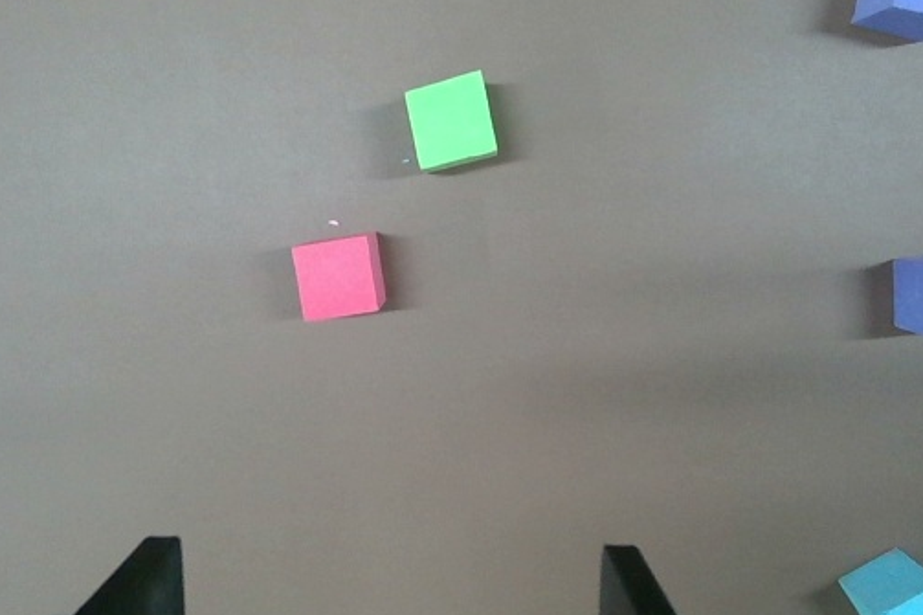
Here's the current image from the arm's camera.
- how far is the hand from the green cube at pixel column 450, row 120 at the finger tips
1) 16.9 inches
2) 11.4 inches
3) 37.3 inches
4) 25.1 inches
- 1) 16.9 inches
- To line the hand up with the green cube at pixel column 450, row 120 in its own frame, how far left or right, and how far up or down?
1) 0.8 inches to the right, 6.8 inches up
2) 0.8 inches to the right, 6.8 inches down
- 1) 0.8 inches to the right, 6.8 inches up
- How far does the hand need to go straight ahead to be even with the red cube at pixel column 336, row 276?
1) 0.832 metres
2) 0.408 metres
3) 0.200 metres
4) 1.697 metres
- 2) 0.408 metres
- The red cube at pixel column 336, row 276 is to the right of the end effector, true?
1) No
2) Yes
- 1) No
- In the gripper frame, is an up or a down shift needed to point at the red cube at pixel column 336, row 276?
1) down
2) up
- 2) up
